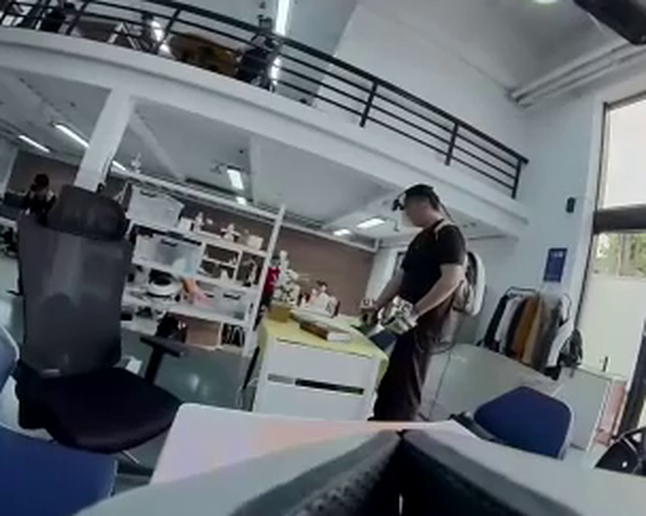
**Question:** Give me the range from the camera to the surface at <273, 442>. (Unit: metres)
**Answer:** 0.557 metres

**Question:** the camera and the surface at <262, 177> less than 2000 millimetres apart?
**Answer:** No

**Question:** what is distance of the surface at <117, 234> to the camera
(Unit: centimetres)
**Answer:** 133.6 centimetres

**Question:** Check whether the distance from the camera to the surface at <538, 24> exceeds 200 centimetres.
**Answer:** Yes

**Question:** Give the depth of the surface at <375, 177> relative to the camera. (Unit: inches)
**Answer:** 146.8 inches

